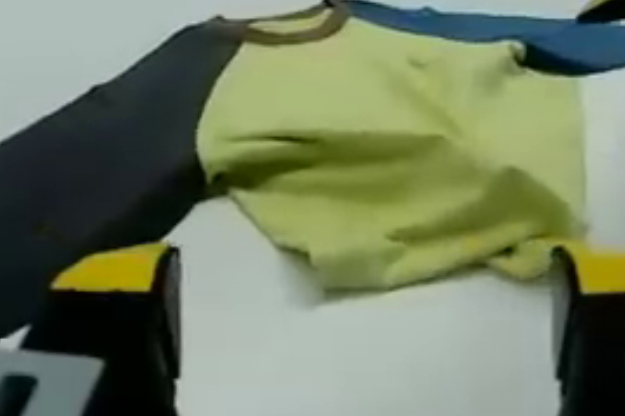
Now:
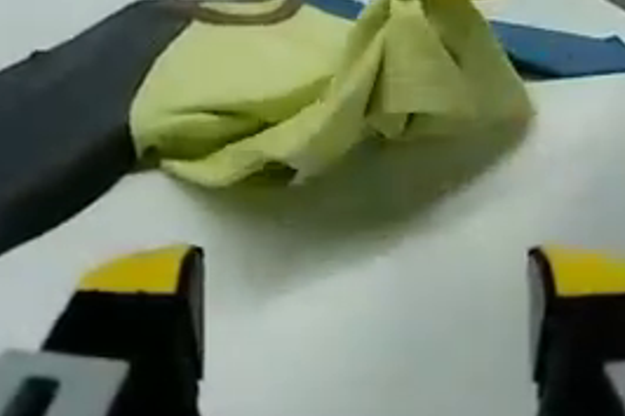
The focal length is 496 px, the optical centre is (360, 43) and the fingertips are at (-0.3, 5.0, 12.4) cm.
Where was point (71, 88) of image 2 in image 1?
[135, 120]
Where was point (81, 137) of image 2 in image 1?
[151, 168]
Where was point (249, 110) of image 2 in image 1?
[309, 131]
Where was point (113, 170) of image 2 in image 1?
[186, 199]
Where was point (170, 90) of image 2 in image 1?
[229, 116]
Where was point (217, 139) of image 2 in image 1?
[280, 163]
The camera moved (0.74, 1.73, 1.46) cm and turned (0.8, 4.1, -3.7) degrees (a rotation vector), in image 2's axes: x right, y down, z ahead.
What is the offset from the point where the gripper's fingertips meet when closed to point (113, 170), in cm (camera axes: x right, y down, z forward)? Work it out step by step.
Same point in image 1: (186, 199)
Lens distortion: large, but it has little effect on this depth
Corrected for the turn = (186, 199) rotated by (-0.8, -4.1, 3.7) degrees = (134, 198)
Disparity in y = 198 - 170 = 28 px
Pixels from centre = 198 - 43 = 155 px
Depth = (focal length × move down - pixels from centre × move ahead) / disparity = (496 × 1.73 - 155 × 1.46) / 28 = (858.08 - 226.3) / 28 = 631.78 / 28 = 22.6 cm
Right of the camera ≈ -12.7 cm
Down from the camera ≈ 6.5 cm
From the fingertips = (right, down, depth) - fingertips = (-12.7, 6.5, 22.6) - (-0.3, 5.0, 12.4) = (-12.4, 1.5, 10.2) cm
Would closing now pinch that exact spot? no
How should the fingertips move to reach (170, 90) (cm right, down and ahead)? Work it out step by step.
Same point in image 1: (229, 116)
Lens distortion: small
Corrected for the turn = (229, 116) rotated by (-0.8, -4.1, 3.7) degrees = (185, 115)
Disparity in y = 115 - 90 = 25 px
Pixels from centre = 115 - 43 = 72 px
Depth = (focal length × move down - pixels from centre × move ahead) / disparity = (496 × 1.73 - 72 × 1.46) / 25 = (858.08 - 105.12) / 25 = 752.96 / 25 = 30.1 cm
Right of the camera ≈ -12.2 cm
Down from the camera ≈ 3.0 cm
From the fingertips = (right, down, depth) - fingertips = (-12.2, 3.0, 30.1) - (-0.3, 5.0, 12.4) = (-11.9, -2.0, 17.7) cm
Would closing now pinch that exact spot? no
